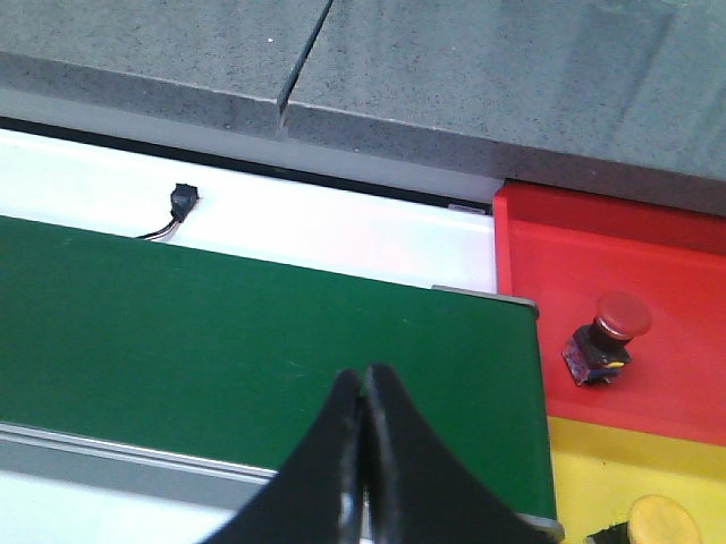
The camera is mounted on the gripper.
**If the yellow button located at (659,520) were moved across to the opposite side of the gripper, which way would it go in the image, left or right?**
left

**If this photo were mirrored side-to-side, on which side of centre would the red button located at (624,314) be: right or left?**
left

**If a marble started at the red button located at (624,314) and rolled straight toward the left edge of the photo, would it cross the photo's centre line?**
yes

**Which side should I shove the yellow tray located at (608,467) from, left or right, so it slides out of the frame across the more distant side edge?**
right

